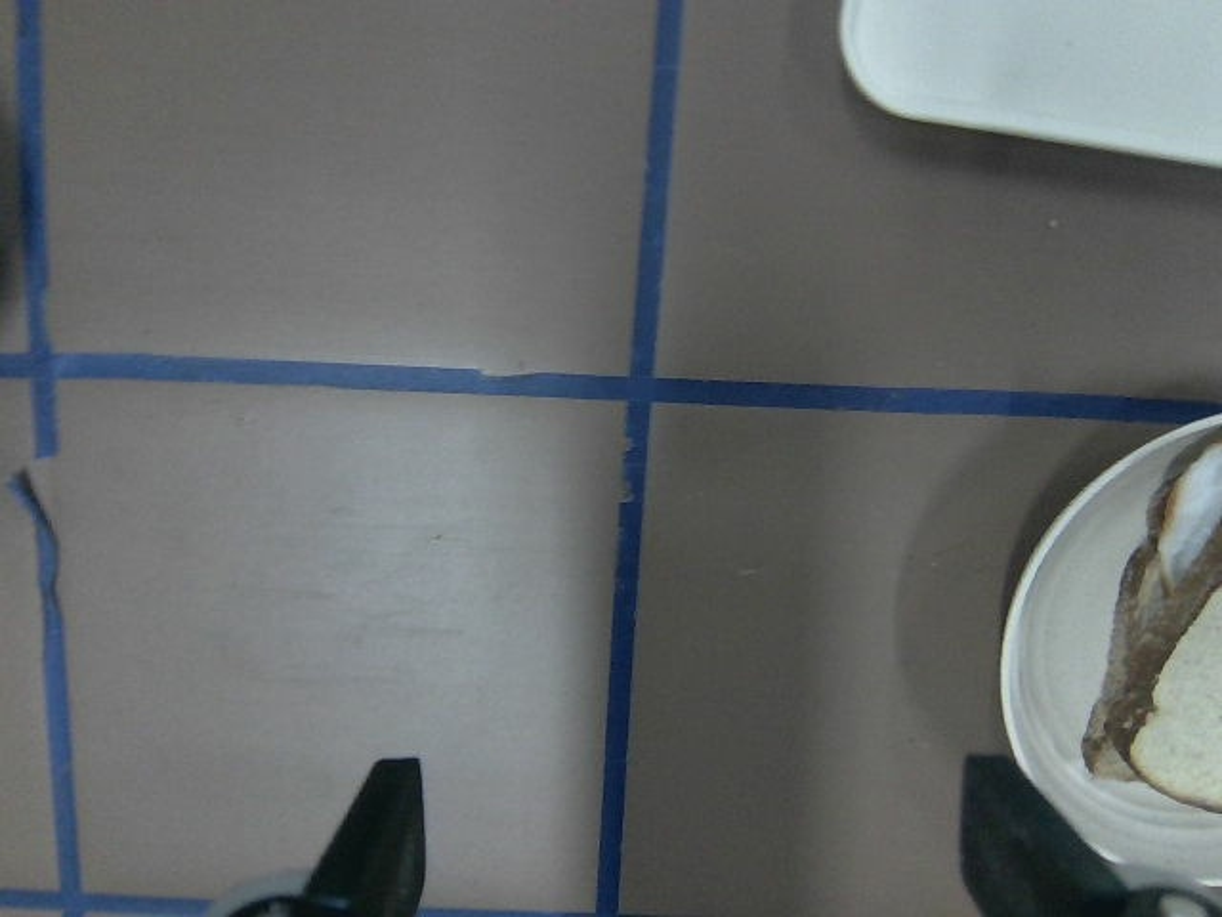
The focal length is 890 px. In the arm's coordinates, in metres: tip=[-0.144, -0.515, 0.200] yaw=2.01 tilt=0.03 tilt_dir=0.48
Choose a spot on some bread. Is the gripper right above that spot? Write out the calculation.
Bread: at (1173, 572)
Spot straight below the gripper: (649, 528)
Offset right in the picture ≈ 0.204 m
Offset up in the picture ≈ -0.016 m
Picture right, in the arm's axes = (cos(yaw), sin(yaw)) = (cos(2.01), sin(2.01)) = (-0.425, 0.905)
Picture up, in the arm's axes = (-sin(yaw), cos(yaw)) = (-0.905, -0.425)
Move = offset right × picture right + offset up × picture up = 0.204 × (-0.425, 0.905) + (-0.016) × (-0.905, -0.425) = (-0.072, 0.191) m
Target = tip + move = (-0.144, -0.515) + (-0.072, 0.191) = (-0.216, -0.324) m
Distance to move = √((-0.072)² + 0.191²) = 0.204 m
Lined up (within 0.02 m)? 0.204 ≥ 0.02, so no
